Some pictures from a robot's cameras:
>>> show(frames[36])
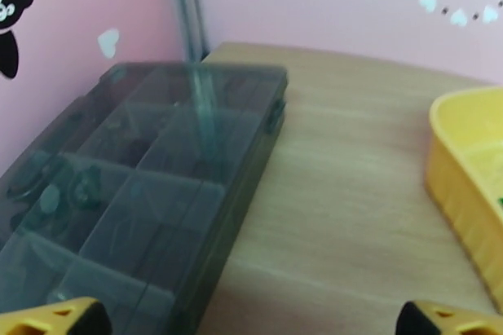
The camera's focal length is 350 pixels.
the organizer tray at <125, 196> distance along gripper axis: 113 millimeters.
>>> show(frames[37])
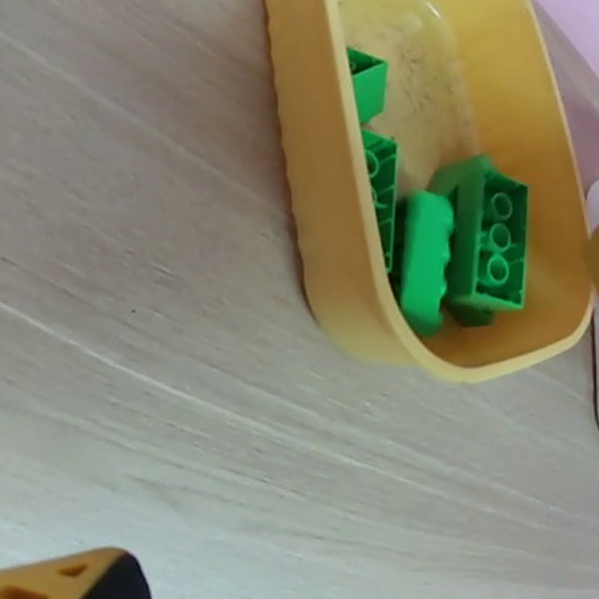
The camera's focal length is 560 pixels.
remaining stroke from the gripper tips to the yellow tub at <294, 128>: 184 millimeters.
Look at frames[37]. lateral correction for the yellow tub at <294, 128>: Left.
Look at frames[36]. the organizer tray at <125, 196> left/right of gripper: Left.
